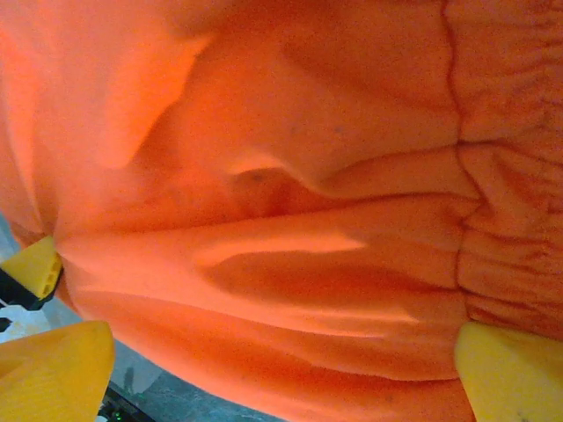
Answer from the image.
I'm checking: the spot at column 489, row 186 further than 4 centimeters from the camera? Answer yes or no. Yes.
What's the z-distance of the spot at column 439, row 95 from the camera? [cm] Around 8.7 centimeters.
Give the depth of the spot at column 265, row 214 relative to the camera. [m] Around 0.134 meters.
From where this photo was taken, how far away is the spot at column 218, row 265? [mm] Around 144 millimeters.
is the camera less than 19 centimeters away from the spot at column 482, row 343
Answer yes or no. Yes.
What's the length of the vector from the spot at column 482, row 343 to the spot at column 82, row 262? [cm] Around 23.9 centimeters.
